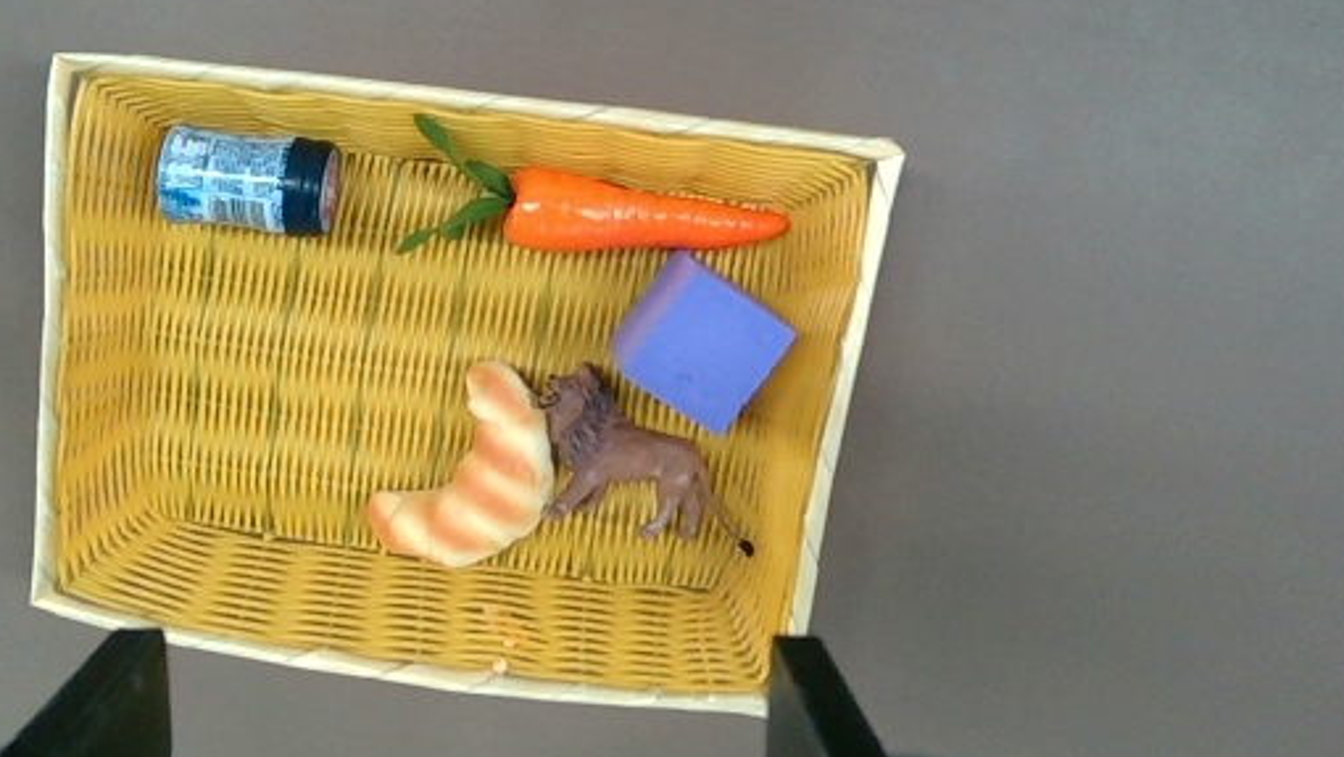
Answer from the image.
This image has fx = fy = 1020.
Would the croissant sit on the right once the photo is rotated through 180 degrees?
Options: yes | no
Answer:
yes
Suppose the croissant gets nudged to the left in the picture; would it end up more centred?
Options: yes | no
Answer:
no
